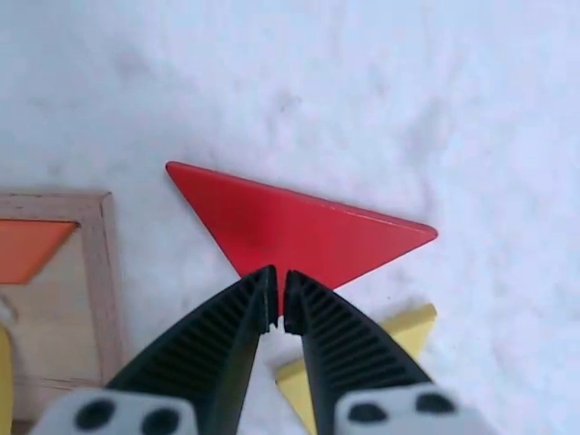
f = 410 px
straight-line distance the red triangle at column 290, row 227 to the table at column 362, row 90 (cm) = 5
the table at column 362, row 90 camera depth (cm) = 13
estimated depth of the spot at column 269, row 243 (cm) = 14
